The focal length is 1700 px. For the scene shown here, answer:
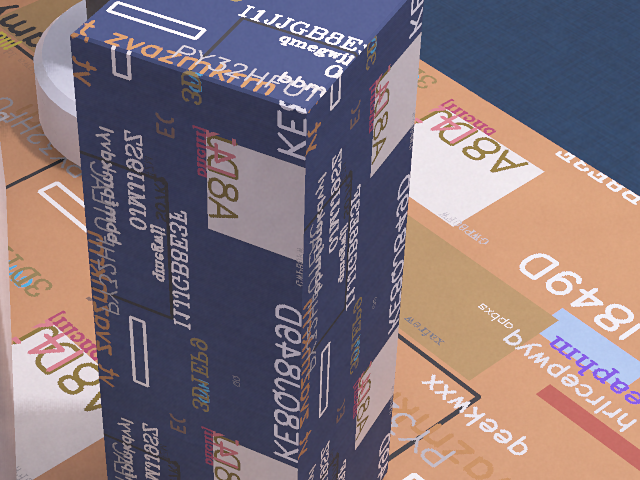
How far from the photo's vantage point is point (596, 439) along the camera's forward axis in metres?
0.64

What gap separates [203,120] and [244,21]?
0.104 feet

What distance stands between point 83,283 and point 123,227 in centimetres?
20.6

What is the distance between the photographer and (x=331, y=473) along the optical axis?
0.56 metres

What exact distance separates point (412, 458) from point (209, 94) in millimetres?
226

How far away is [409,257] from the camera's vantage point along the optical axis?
713 mm

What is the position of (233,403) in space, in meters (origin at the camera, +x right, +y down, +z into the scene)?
(-0.026, 0.050, 0.519)

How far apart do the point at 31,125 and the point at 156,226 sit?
0.997ft

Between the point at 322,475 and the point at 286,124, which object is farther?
the point at 322,475

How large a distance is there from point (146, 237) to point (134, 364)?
5.6 cm

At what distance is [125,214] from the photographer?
49.1 centimetres

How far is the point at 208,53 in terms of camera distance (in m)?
0.45

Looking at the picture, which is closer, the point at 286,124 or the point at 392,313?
the point at 286,124

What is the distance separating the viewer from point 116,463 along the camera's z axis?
22.36 inches

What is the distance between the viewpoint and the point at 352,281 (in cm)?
51.2

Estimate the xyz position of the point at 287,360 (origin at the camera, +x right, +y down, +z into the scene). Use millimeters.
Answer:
(-9, 35, 495)

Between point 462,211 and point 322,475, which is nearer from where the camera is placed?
point 322,475

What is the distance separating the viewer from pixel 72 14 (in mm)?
782

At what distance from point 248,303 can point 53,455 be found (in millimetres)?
168

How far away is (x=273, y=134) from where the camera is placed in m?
0.44

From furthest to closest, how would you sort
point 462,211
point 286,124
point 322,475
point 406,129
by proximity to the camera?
point 462,211, point 322,475, point 406,129, point 286,124

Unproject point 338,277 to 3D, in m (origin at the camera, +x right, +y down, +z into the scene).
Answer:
(0.005, 0.011, 0.499)

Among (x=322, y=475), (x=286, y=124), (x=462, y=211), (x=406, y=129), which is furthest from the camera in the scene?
(x=462, y=211)
